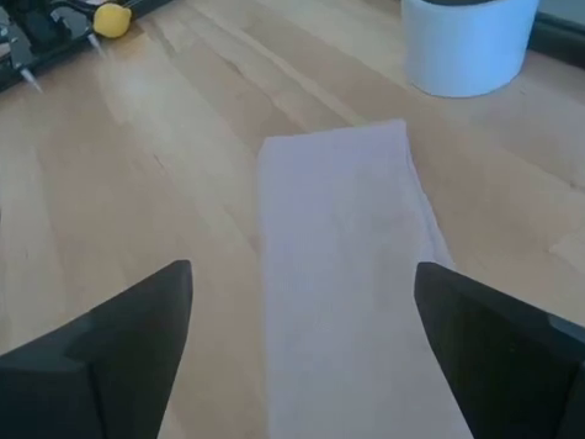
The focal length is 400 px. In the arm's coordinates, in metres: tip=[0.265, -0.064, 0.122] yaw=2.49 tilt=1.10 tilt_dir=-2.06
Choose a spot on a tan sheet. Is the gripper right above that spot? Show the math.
Tan sheet: pixel (341, 243)
Spot straight below the gripper: (371, 413)
Gap right in the picture ≈ -0.004 m
Gap up in the picture ≈ 0.100 m
Picture right, in the arm's axes = (cos(yaw), sin(yaw)) = (cos(2.49), sin(2.49)) = (-0.795, 0.606)
Picture up, in the arm's axes = (-sin(yaw), cos(yaw)) = (-0.606, -0.795)
Move = gap right × picture right + gap up × picture up = -0.004 × (-0.795, 0.606) + 0.100 × (-0.606, -0.795) = (-0.057, -0.082) m
Goal = tip + move = (0.265, -0.064) + (-0.057, -0.082) = (0.208, -0.146) m
Distance to move = √((-0.057)² + (-0.082)²) = 0.100 m
Lined up (within 0.02 m)? 0.100 ≥ 0.02, so no
